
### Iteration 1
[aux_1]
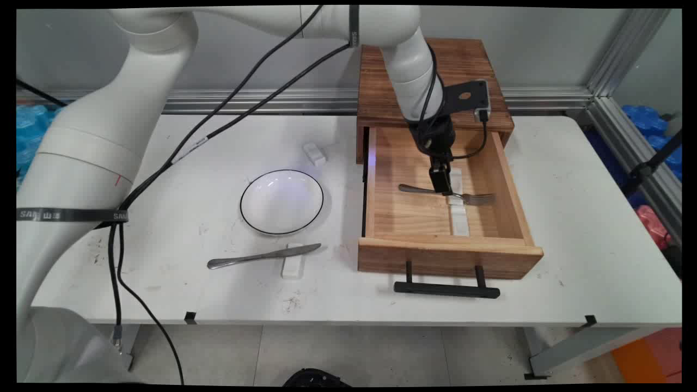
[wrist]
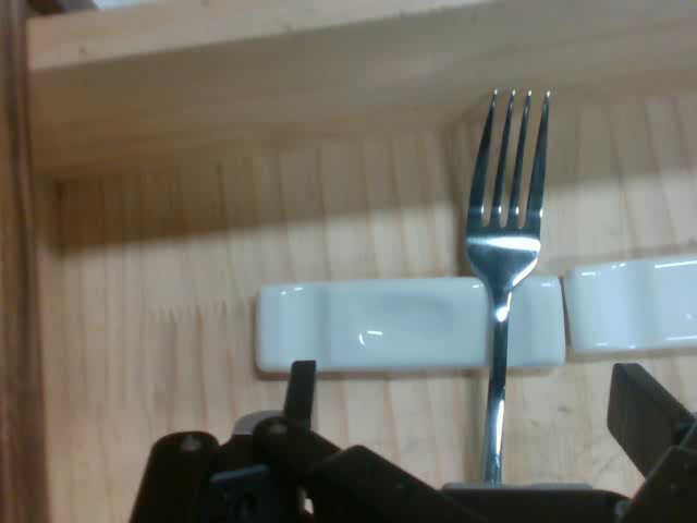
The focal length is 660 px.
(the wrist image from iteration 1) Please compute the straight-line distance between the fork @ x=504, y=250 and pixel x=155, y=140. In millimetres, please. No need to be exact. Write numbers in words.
One hundred thirty-eight millimetres.

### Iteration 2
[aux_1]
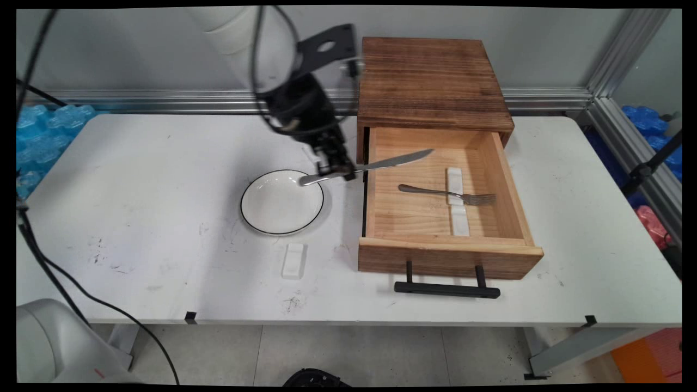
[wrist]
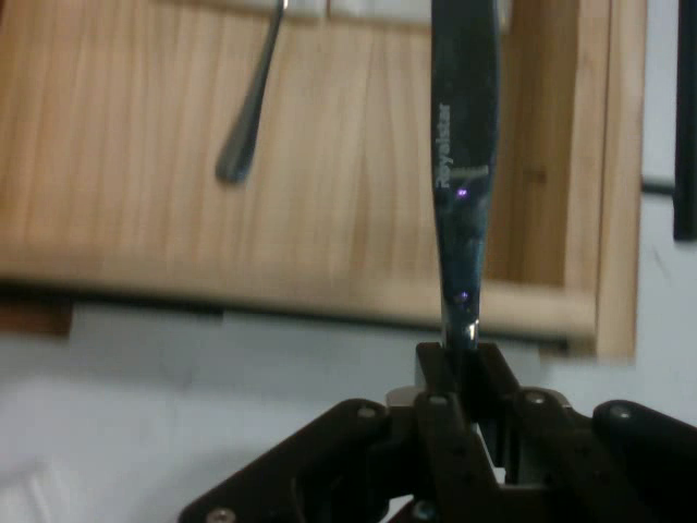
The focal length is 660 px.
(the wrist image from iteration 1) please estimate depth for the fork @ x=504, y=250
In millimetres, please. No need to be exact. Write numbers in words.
Two hundred fifty millimetres.
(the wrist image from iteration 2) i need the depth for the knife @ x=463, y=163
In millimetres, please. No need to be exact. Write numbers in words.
One hundred sixty-four millimetres.
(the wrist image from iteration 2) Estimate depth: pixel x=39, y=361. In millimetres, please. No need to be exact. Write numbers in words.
Four hundred millimetres.
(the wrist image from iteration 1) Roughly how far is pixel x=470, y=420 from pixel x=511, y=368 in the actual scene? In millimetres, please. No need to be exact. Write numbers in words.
Twenty-five millimetres.
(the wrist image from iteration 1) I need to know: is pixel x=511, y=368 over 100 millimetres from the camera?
Yes.
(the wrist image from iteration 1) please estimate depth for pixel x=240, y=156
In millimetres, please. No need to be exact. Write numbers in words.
Two hundred seventy-five millimetres.
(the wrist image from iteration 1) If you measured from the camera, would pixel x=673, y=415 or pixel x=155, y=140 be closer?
Pixel x=673, y=415.
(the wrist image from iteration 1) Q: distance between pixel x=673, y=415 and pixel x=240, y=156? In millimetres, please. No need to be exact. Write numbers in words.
One hundred ninety-three millimetres.
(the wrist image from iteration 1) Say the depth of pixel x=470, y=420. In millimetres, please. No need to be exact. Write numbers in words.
Two hundred fifty millimetres.
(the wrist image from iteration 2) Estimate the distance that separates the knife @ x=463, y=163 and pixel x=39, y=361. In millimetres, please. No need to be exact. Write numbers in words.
Three hundred thirty millimetres.
